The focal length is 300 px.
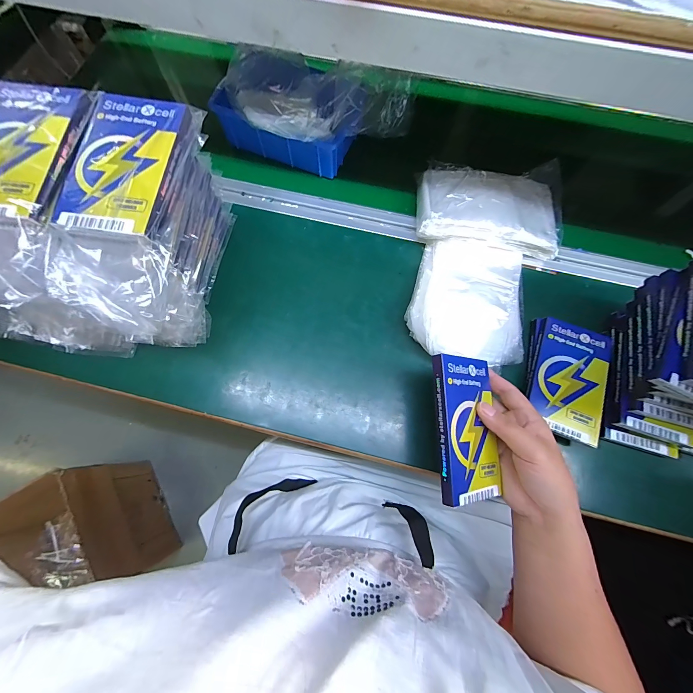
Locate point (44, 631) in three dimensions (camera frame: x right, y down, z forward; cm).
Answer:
(-15.5, 14.7, 15.4)

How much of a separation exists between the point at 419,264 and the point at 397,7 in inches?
9.43

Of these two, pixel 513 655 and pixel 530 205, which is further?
pixel 530 205

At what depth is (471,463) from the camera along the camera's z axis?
0.273 m

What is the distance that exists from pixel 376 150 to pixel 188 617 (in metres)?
0.813

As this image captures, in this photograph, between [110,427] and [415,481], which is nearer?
[415,481]

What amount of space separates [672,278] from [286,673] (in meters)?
0.468

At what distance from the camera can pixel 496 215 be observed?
380 millimetres

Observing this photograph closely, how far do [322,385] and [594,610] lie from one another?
313 millimetres

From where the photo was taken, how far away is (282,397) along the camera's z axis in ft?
1.160

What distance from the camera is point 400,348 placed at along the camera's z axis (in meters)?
0.377

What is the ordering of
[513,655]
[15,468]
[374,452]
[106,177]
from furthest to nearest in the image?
[15,468] → [374,452] → [106,177] → [513,655]

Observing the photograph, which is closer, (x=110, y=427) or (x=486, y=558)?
(x=486, y=558)

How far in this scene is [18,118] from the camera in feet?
0.844

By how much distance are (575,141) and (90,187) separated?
0.771 metres

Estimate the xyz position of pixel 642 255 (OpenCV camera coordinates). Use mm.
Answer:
(454, -139, 458)

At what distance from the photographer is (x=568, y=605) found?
25.1 centimetres

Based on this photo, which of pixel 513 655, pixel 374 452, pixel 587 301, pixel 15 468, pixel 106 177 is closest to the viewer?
pixel 513 655

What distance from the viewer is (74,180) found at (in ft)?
0.800

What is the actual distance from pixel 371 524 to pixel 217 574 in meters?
0.179

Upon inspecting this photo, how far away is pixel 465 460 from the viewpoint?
27.0 centimetres

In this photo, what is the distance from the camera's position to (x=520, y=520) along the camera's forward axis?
0.923 feet

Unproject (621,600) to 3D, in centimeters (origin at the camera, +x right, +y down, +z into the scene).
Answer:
(47.9, 44.2, 52.0)
